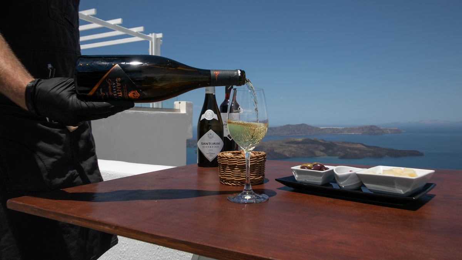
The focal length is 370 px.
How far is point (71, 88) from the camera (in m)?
0.70
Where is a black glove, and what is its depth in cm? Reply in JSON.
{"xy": [67, 103], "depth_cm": 67.8}
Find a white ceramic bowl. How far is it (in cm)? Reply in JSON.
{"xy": [393, 180], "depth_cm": 65.6}
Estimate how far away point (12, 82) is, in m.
0.71
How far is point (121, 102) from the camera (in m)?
0.70
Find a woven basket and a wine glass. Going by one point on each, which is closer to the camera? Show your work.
Woven basket: at (238, 168), depth: about 82.1 cm
Wine glass: at (248, 133), depth: about 71.9 cm
Depths: 71.9 < 82.1
Closer to the camera: wine glass
